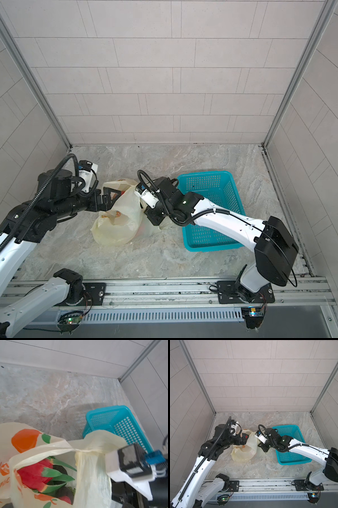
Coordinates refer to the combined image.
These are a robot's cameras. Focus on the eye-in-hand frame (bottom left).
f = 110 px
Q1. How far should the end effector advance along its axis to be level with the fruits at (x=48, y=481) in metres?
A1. 0.129m

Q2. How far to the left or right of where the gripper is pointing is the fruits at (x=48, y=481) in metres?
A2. Left by 0.046m

